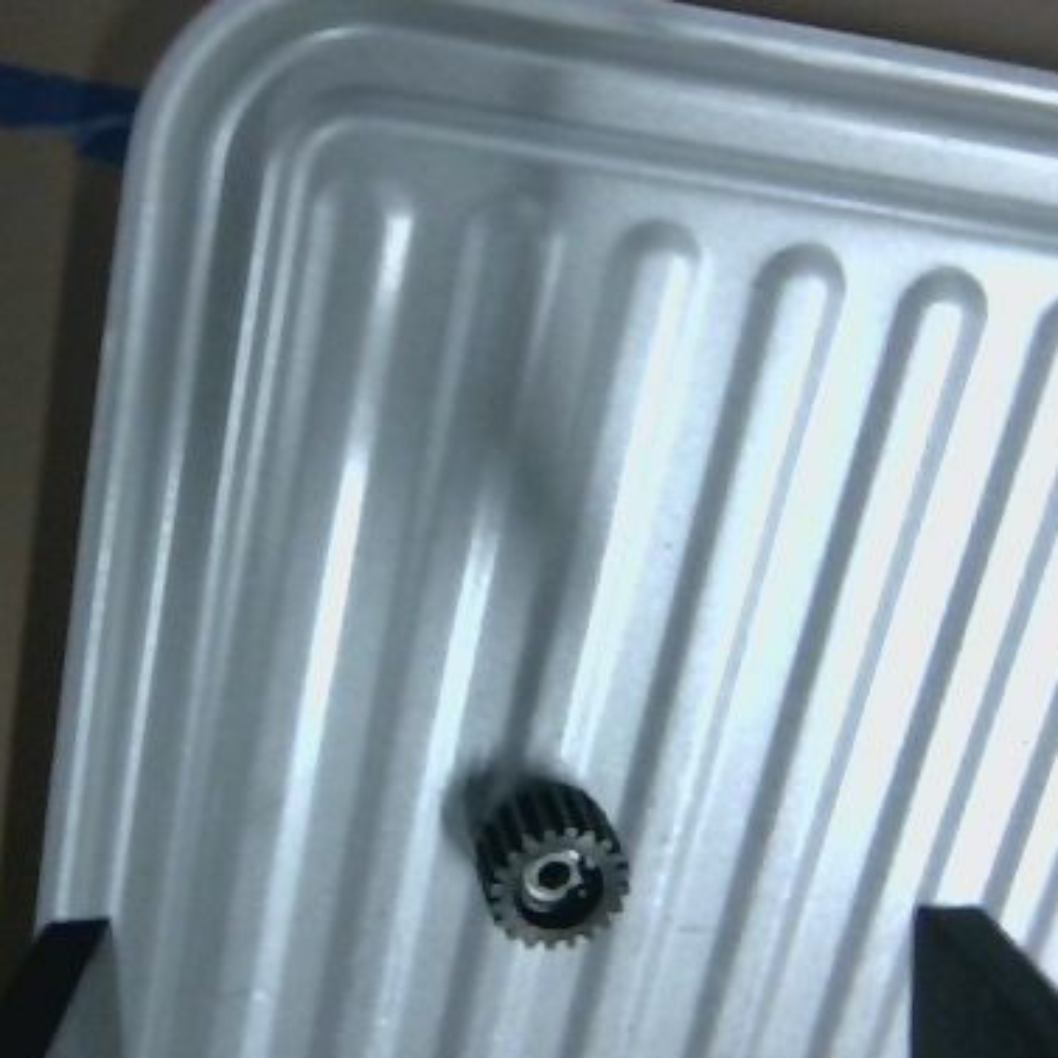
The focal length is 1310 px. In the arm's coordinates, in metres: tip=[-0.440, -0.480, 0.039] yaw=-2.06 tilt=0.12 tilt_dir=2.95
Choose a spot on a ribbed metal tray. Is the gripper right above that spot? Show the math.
Ribbed metal tray: pixel (352, 357)
Where the gripper would land: (484, 824)
Offset right in the picture ≈ -0.017 m
Offset up in the picture ≈ 0.068 m
Picture right, in the arm's axes = (cos(yaw), sin(yaw)) = (cos(-2.06), sin(-2.06)) = (-0.470, -0.883)
Picture up, in the arm's axes = (-sin(yaw), cos(yaw)) = (0.883, -0.470)
Move = offset right · picture right + offset up · picture up = -0.017 · (-0.470, -0.883) + 0.068 · (0.883, -0.470) = (0.068, -0.017) m
Goal = tip + move = (-0.440, -0.480) + (0.068, -0.017) = (-0.372, -0.497) m
Length of the move = √(0.068² + (-0.017)²) = 0.070 m
Lined up (within 0.02 m)? 0.070 ≥ 0.02, so no
